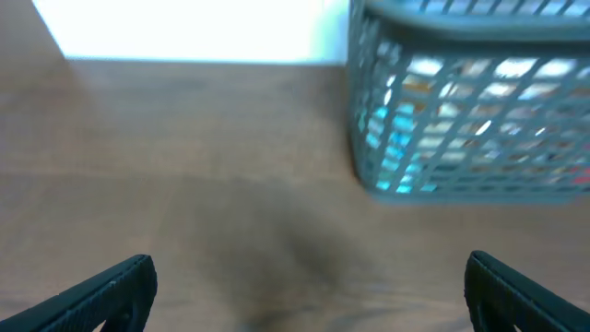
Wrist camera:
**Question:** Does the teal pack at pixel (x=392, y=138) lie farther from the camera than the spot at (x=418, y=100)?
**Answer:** yes

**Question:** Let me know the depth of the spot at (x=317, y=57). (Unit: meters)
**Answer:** approx. 0.689 m

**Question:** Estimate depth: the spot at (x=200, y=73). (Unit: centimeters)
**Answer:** approx. 65.9 cm

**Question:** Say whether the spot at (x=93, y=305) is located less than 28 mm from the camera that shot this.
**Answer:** no

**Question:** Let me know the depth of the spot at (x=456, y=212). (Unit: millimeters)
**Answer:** approx. 426 mm

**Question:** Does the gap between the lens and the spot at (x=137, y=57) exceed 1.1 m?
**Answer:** no

